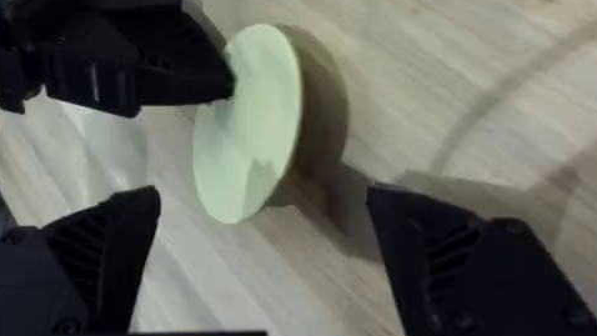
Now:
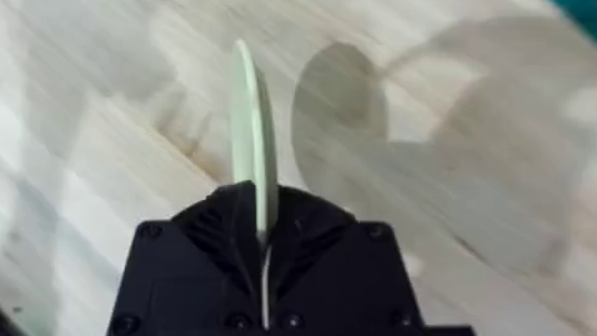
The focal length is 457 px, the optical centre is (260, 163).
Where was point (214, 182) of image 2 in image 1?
[333, 228]
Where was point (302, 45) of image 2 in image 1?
[481, 9]
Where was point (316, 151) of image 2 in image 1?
[504, 195]
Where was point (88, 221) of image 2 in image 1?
[187, 257]
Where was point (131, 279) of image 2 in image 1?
on the gripper
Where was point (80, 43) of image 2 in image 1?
hidden
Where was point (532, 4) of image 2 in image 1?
out of view
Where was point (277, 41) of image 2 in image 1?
[435, 7]
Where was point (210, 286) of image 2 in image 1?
on the gripper
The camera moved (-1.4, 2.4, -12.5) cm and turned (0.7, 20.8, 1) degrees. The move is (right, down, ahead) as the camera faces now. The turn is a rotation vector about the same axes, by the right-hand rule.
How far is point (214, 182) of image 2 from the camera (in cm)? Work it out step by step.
Match in image 1: (333, 228)
Lens distortion: small
Without the rotation = (333, 228) rotated by (-0.7, -20.8, -1) degrees = (166, 234)
Shift in y = 234 - 182 = 52 px
Pixels from centre = 234 - 163 = 71 px
Depth = (focal length · move down - pixels from centre · move ahead) / shift = (457 · 2.4 - 71 · (-12.5)) / 52 = (1096.8 - (-887.5)) / 52 = 1984.3 / 52 = 38.2 cm
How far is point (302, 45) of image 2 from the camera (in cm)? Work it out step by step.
Match in image 1: (481, 9)
Lens distortion: small
Without the rotation = (481, 9) rotated by (-0.7, -20.8, -1) degrees = (297, 27)
Shift in y = 27 - 45 = -18 px
Pixels from centre = 27 - 163 = -136 px
Depth = (focal length · move down - pixels from centre · move ahead) / shift = (457 · 2.4 - (-136) · (-12.5)) / (-18) = (1096.8 - 1700) / (-18) = -603.2 / (-18) = 33.5 cm
